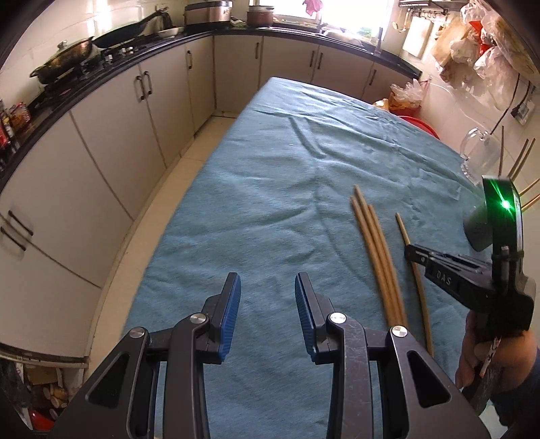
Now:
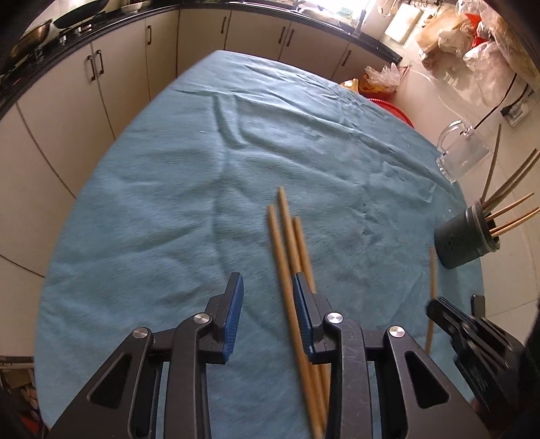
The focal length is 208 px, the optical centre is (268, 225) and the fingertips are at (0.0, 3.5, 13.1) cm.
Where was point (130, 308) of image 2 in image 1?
[258, 268]
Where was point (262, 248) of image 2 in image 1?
[352, 224]
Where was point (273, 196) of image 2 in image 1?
[352, 191]
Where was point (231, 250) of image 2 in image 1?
[332, 224]
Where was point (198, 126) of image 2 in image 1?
[285, 140]
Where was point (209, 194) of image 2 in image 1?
[308, 188]
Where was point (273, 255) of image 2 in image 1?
[359, 229]
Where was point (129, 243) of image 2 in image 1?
[254, 218]
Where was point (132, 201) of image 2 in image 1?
[249, 190]
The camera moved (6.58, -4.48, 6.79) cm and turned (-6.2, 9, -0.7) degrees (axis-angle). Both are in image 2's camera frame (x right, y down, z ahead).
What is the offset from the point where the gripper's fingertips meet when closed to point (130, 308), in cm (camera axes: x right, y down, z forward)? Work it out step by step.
In image 1: (258, 268)
Lens distortion: too large to triangulate
Estimated depth ≈ 12.3 cm
Right of the camera ≈ -10.4 cm
Down from the camera ≈ 6.3 cm
Offset = (right, down, depth) − fingertips = (-10.4, 6.3, 12.3) − (0.0, 3.5, 13.1) = (-10.4, 2.8, -0.8) cm
Between the fingers? no
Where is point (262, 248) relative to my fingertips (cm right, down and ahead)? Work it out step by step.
In image 1: (352, 224)
Lens distortion: too large to triangulate
Estimated depth ≈ 17.4 cm
Right of the camera = (x − centre x) × depth ÷ focal length = (262 − 268) × 17.4 ÷ 208 = -0.5 cm
Down from the camera = (y − centre y) × depth ÷ focal length = (248 − 225) × 17.4 ÷ 208 = 1.9 cm
Offset = (right, down, depth) − fingertips = (-0.5, 1.9, 17.4) − (0.0, 3.5, 13.1) = (-0.5, -1.6, 4.3) cm
Between the fingers? no
